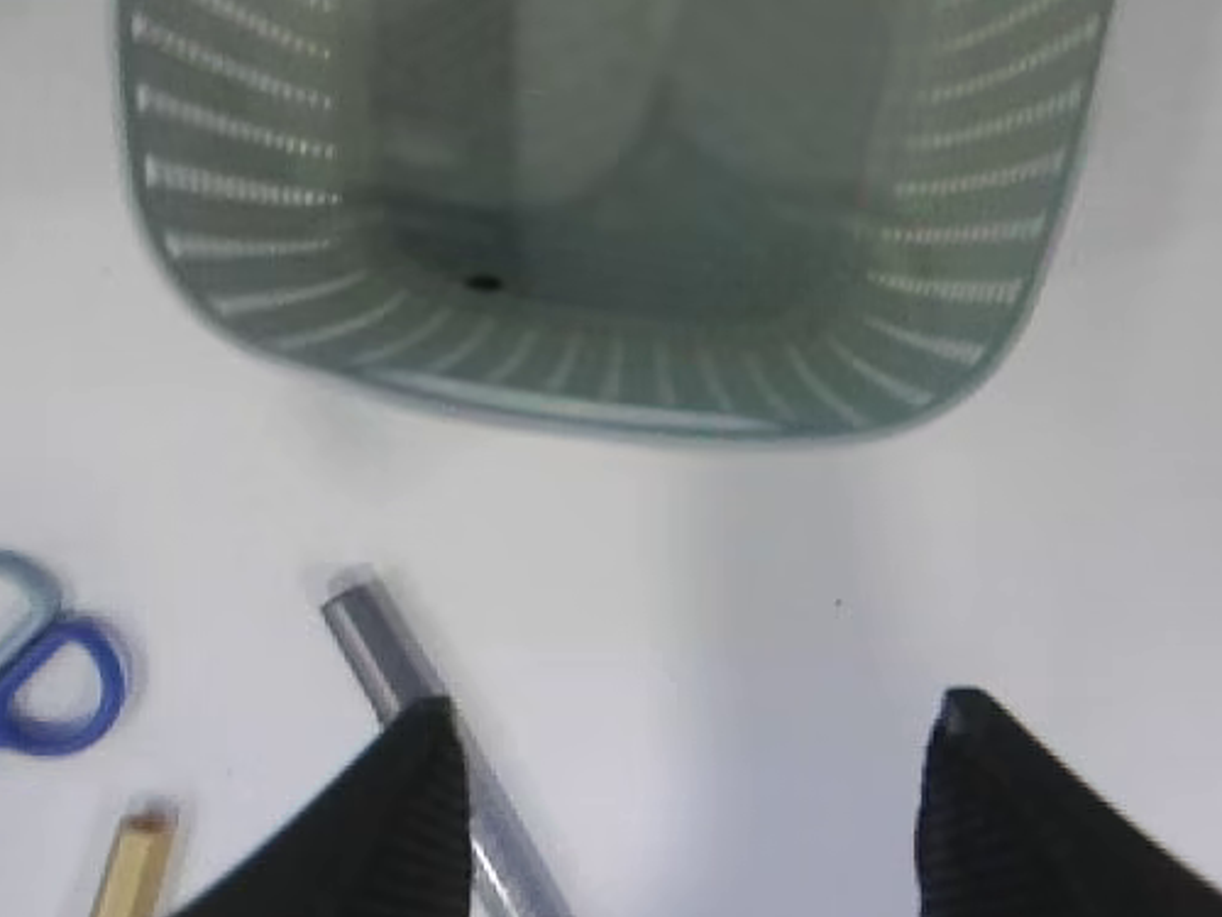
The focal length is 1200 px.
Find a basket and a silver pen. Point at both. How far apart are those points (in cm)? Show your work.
Basket: at (626, 179), depth: about 28.0 cm
Silver pen: at (512, 874), depth: about 29.0 cm
Gap across the image: about 16.7 cm
Depth gap = 29.0 - 28.0 = 1.0 cm
Total distance = sqrt(gap across the image^2 + depth gap^2) = sqrt(16.7^2 + 1.0^2) = 16.7 cm
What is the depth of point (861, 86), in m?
0.276
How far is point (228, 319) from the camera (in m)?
0.201
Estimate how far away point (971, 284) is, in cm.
22.2
